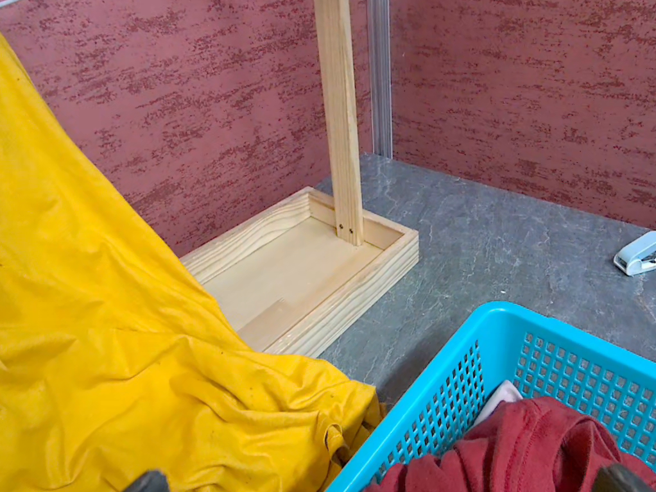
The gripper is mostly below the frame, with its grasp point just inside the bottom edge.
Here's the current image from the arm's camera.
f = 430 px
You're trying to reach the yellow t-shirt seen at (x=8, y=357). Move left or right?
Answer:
left
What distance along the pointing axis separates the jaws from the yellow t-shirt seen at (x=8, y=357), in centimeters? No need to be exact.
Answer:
19cm
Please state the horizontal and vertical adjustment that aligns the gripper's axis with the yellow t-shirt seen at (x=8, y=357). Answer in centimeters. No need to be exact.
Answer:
left: 28cm; down: 13cm
